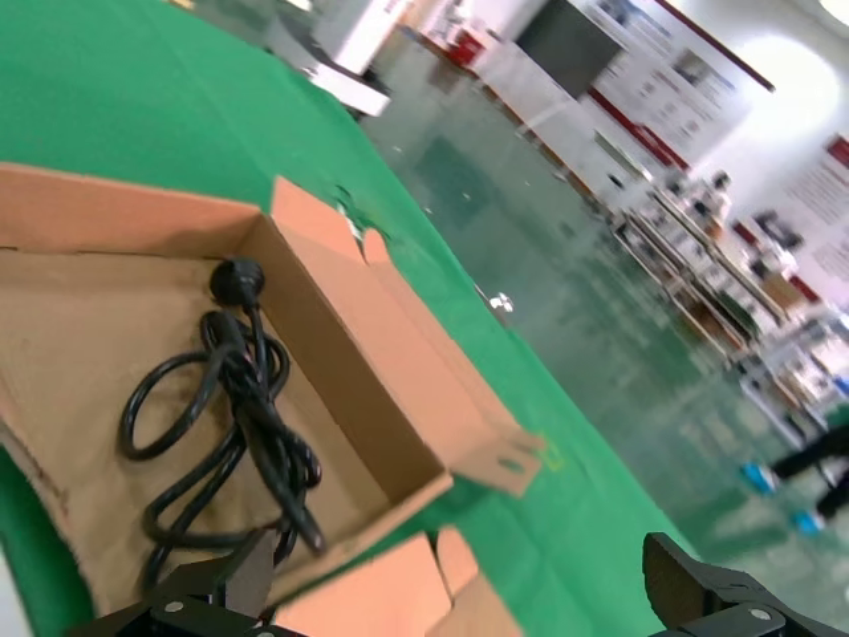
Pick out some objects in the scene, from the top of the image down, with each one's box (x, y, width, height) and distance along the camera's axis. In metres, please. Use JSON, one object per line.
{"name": "white poster board", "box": [582, 0, 191, 170], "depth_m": 5.995}
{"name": "dark gray display screen", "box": [516, 0, 105, 98], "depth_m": 6.432}
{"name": "white poster board", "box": [736, 137, 113, 168], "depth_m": 5.343}
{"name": "open cardboard box", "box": [0, 165, 540, 448], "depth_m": 0.308}
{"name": "metal workbench", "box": [610, 190, 181, 172], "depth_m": 5.797}
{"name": "black power cable", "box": [118, 259, 208, 332], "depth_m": 0.294}
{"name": "open cardboard box", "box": [275, 527, 246, 110], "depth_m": 0.276}

